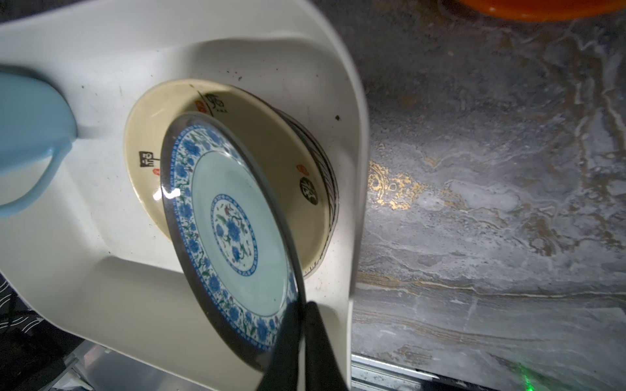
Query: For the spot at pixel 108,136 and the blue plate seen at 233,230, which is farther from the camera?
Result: the spot at pixel 108,136
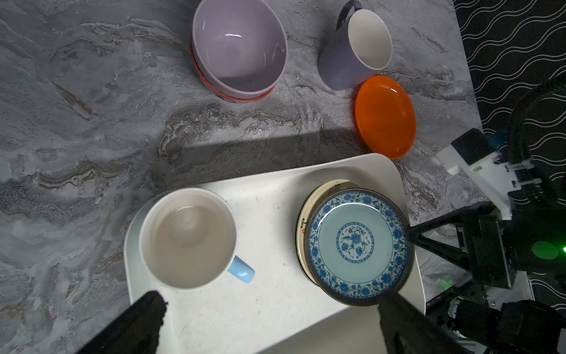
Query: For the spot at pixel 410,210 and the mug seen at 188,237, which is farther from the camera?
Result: the spot at pixel 410,210
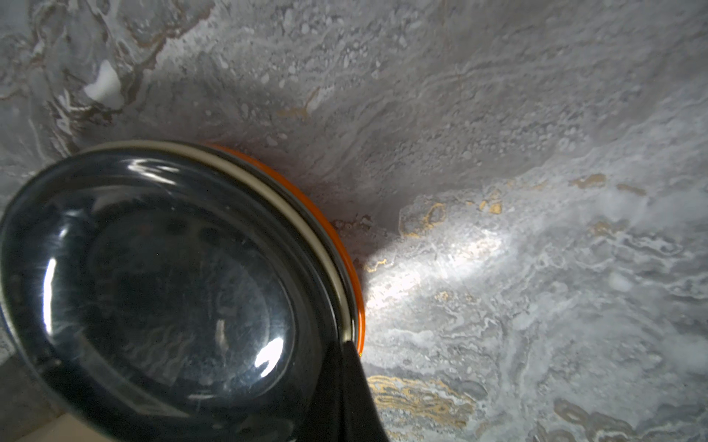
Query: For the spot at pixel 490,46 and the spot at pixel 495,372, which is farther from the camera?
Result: the spot at pixel 495,372
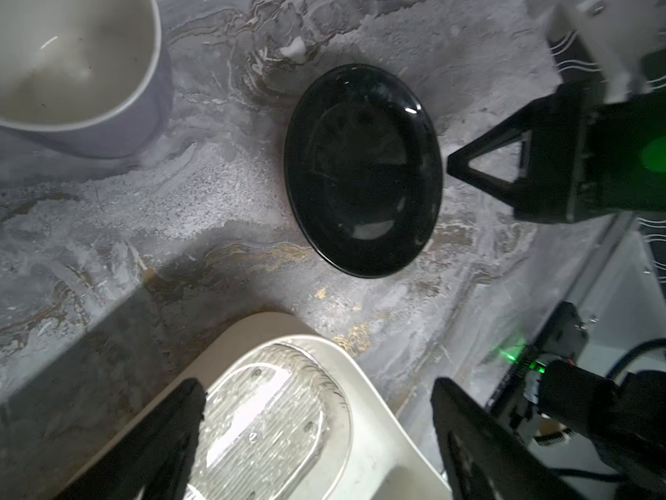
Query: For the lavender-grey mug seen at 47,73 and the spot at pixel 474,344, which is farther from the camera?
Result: the spot at pixel 474,344
